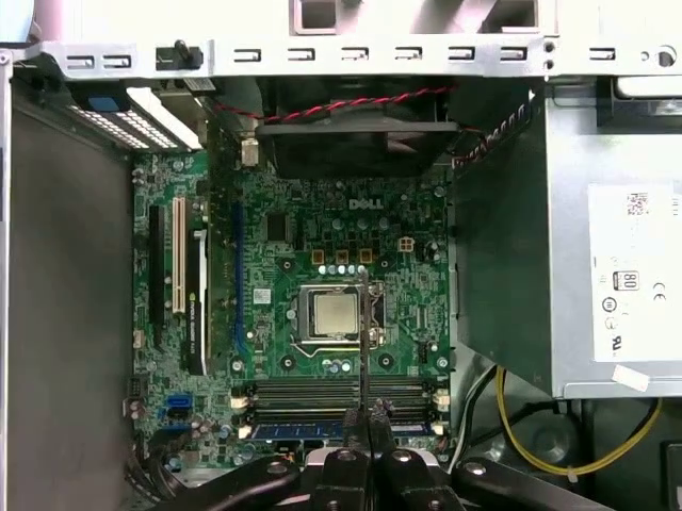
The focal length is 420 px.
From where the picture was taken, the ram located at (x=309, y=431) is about 0.31 metres away.
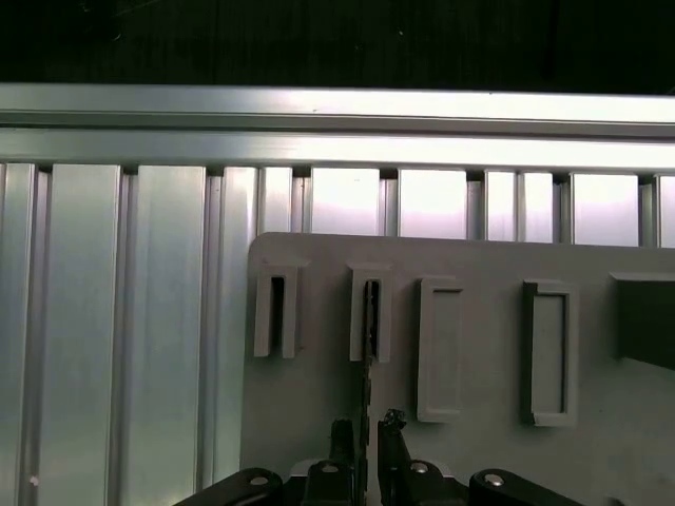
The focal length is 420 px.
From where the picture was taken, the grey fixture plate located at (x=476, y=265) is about 0.18 metres away.
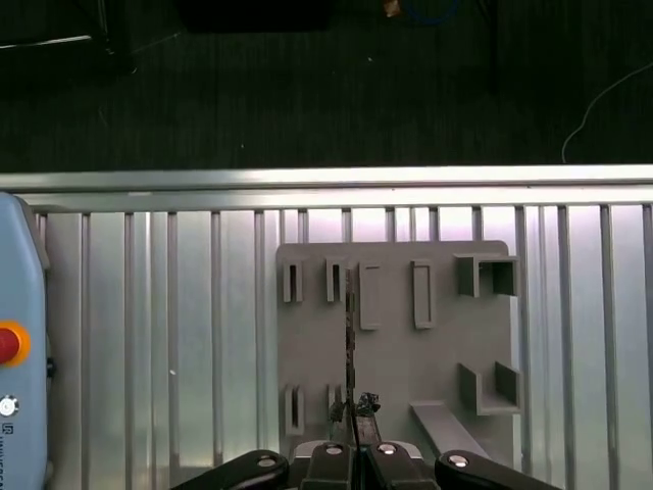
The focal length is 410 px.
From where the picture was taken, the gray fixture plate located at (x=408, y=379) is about 0.36 metres away.
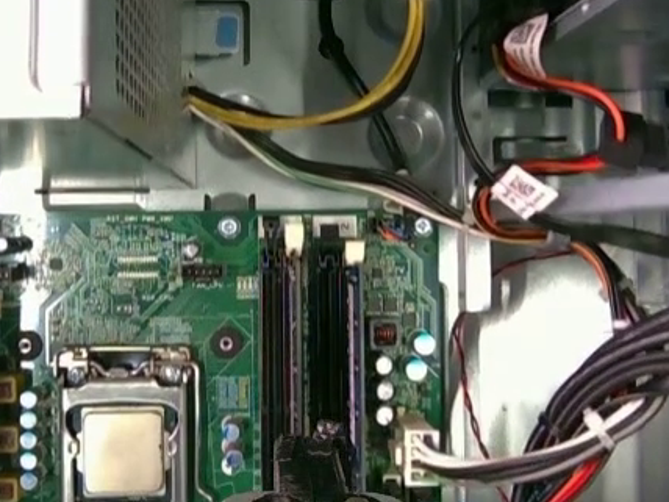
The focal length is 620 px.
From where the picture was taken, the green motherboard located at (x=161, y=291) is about 0.23 metres away.
